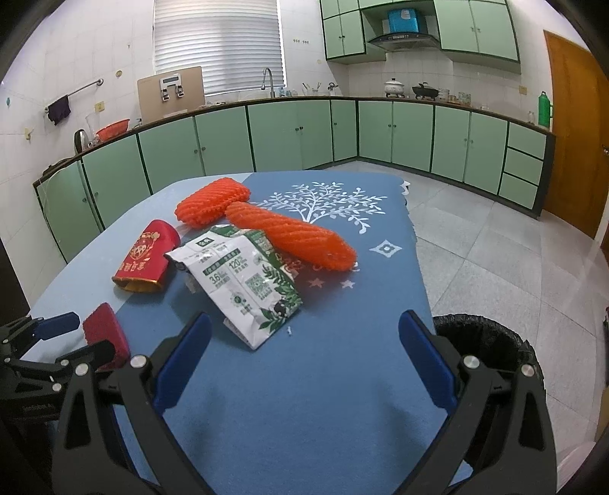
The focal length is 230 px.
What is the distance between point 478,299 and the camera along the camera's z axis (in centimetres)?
75.2

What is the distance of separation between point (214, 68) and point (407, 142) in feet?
6.68

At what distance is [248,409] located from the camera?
0.366 ft

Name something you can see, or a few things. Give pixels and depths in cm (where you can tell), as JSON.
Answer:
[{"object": "black liner", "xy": [487, 343], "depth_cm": 33.8}, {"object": "pouch", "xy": [247, 282], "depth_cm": 16.1}, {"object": "nets", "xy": [213, 202]}, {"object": "cup", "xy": [147, 259], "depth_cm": 19.6}, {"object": "wooden door", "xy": [575, 133]}]

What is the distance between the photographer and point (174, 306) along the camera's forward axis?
7.29 inches

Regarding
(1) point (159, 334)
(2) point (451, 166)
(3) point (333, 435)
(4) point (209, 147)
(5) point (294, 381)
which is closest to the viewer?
(3) point (333, 435)

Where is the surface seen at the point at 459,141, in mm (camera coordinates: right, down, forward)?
(1360, -957, 1563)

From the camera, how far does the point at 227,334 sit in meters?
0.16

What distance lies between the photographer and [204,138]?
4.744ft

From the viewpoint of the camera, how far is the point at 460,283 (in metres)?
0.84

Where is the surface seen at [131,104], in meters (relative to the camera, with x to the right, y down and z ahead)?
(-1.451, -1.209, 1.235)

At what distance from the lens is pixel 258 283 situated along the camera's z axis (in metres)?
0.16

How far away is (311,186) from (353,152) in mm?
2389

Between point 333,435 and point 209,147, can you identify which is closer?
point 333,435

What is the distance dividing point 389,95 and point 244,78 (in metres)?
1.56

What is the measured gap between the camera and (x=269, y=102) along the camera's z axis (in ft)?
5.34

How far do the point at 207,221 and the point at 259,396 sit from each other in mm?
248

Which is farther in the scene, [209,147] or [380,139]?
[380,139]
